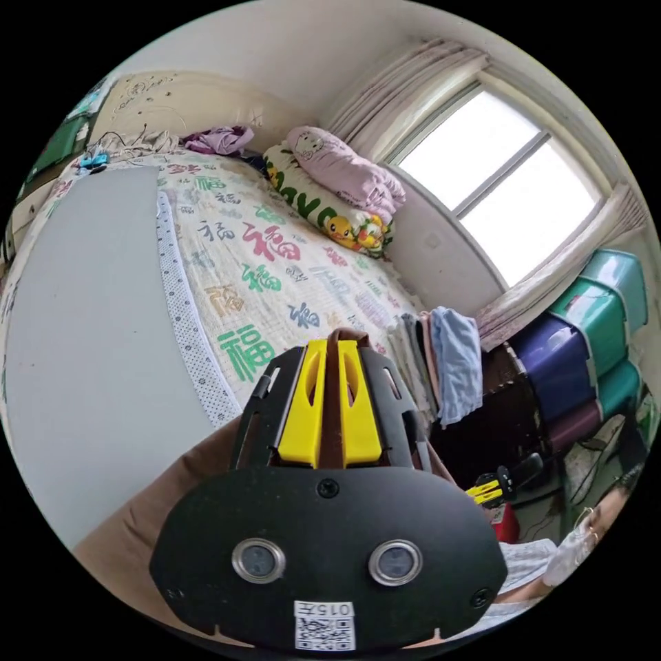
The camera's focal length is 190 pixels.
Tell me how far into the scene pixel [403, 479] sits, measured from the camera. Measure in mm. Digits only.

46

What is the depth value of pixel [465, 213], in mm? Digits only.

1134

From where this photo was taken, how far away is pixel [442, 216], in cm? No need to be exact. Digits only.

113

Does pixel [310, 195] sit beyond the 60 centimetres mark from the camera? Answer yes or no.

Yes

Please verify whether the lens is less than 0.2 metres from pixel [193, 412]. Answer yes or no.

No

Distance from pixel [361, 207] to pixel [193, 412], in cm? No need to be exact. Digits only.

109

